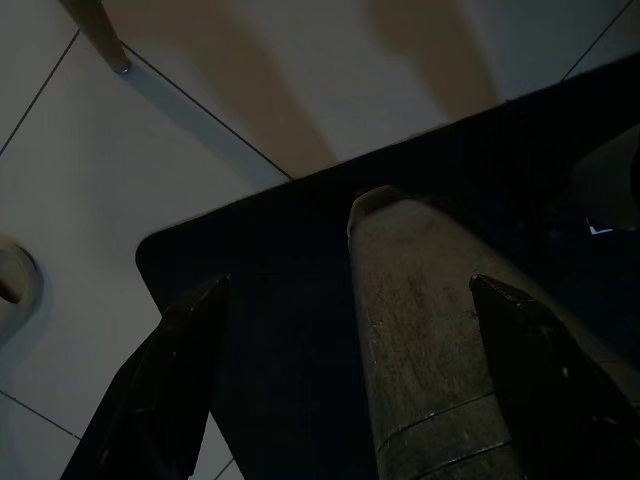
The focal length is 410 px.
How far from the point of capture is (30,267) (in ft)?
1.79

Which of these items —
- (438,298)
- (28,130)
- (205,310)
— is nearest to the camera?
(205,310)

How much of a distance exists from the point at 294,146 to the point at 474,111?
0.26 m

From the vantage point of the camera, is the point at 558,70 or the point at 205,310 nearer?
the point at 205,310

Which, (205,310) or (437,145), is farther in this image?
(437,145)

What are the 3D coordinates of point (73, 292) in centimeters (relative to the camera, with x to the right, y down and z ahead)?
(-35.0, 7.2, 56.5)

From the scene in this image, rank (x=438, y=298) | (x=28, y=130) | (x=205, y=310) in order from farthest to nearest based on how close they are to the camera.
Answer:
(x=28, y=130) → (x=438, y=298) → (x=205, y=310)

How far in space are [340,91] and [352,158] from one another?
0.298 feet

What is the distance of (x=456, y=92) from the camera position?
55.2 centimetres

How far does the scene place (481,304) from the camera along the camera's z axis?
10.8 centimetres

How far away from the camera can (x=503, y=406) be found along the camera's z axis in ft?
0.32

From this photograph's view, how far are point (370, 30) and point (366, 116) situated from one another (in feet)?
0.36

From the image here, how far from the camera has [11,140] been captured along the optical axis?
20.72 inches

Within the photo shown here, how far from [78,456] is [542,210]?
2.132 ft

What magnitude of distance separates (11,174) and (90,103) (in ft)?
0.47

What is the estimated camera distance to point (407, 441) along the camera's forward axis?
0.339ft

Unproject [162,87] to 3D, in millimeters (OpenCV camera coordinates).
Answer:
(-211, -203, 529)

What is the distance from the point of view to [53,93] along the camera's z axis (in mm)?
519

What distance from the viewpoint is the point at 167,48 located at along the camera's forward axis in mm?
521

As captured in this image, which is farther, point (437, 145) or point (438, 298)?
point (437, 145)

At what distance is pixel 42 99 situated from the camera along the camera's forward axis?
520 millimetres

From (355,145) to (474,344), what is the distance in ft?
1.57

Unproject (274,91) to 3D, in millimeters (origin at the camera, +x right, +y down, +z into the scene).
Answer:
(-64, -201, 540)
